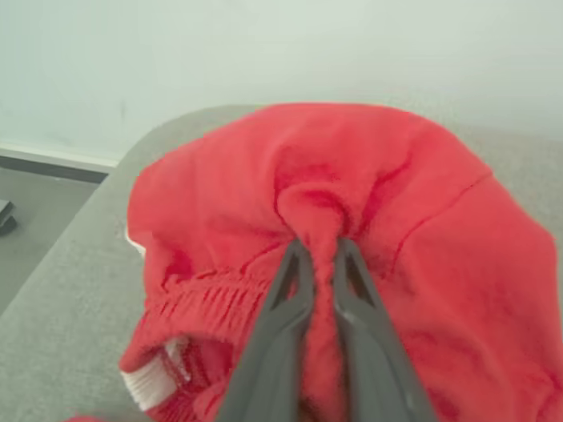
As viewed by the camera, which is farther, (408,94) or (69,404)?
(408,94)

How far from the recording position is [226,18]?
41.1cm

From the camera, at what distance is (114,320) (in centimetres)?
19.3

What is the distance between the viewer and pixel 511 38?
1.142ft

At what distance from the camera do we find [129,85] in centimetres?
50.4

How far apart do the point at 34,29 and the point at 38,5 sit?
0.035 meters

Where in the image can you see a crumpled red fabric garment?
[450,237]

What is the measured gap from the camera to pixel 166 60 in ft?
1.523

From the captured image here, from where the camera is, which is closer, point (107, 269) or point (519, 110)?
point (107, 269)

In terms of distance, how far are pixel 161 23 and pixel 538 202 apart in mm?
404

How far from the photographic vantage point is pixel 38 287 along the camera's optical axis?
21.6cm

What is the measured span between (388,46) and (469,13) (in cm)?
7.6

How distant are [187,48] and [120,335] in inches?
13.88

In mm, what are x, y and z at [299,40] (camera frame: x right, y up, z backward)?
(19, 174, -406)

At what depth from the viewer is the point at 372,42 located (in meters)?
0.386

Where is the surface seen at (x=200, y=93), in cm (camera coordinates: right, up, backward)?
(-9.6, 14.1, -48.2)

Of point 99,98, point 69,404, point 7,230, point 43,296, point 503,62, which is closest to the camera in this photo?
point 69,404

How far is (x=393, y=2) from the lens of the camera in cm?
35.7
